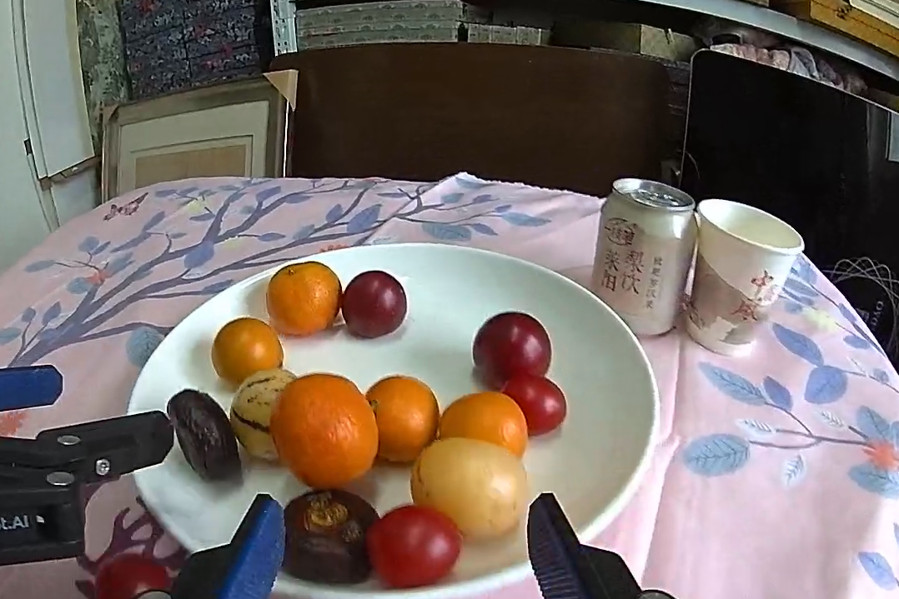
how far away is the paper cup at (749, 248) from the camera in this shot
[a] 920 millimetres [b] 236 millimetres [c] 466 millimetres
b
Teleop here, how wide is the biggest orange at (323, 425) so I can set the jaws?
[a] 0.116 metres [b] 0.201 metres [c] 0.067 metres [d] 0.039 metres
d
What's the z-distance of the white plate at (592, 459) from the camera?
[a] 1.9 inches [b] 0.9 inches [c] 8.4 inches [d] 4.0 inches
c
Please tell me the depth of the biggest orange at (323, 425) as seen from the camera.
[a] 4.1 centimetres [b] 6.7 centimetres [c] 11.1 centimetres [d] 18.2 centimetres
d
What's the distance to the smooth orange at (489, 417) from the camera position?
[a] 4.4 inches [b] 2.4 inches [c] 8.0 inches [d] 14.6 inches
c
